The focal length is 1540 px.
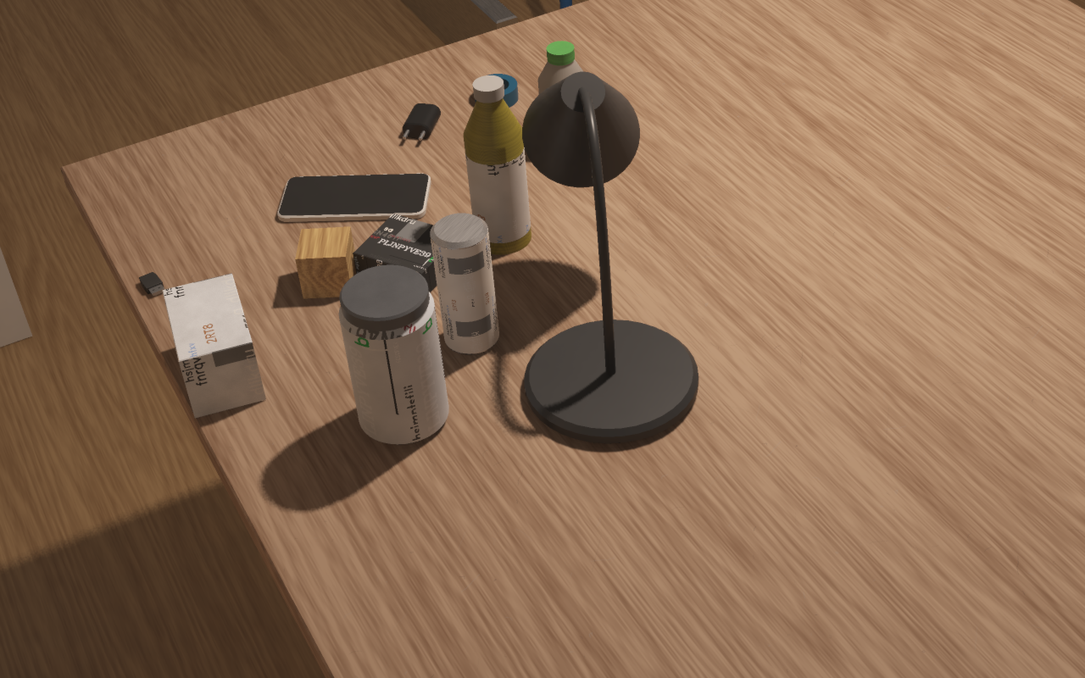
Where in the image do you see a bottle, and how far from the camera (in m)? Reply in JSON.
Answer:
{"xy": [497, 168], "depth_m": 1.518}

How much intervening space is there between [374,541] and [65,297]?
1.922m

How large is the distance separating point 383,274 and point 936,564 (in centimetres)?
52.0

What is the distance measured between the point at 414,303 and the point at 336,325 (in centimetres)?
24.1

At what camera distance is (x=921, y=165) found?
1661 millimetres

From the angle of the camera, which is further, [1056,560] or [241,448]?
[241,448]

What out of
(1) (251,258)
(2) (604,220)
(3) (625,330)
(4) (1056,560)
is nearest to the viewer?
(4) (1056,560)

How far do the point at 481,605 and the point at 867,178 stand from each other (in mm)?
692

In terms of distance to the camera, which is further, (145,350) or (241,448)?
(145,350)

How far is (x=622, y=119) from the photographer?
4.675 ft

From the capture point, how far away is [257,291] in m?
1.567

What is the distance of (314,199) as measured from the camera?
5.480 feet

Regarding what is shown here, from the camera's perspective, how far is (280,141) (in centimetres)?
178.0

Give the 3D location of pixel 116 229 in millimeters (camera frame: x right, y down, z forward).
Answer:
(-461, -119, 1666)

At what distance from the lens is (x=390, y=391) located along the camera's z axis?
52.46 inches

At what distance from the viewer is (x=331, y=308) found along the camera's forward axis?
153.8 cm

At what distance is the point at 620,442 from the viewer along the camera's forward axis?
53.48 inches

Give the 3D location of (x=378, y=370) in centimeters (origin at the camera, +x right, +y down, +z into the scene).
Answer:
(-14.0, 2.7, 131.8)
